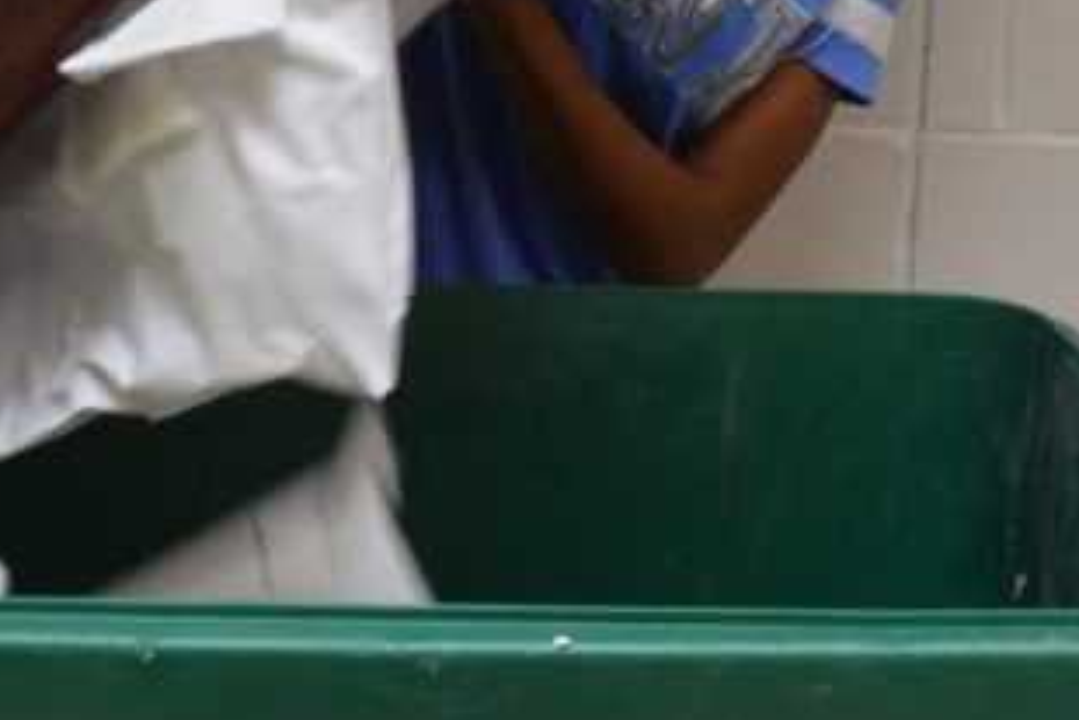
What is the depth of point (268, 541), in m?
1.30
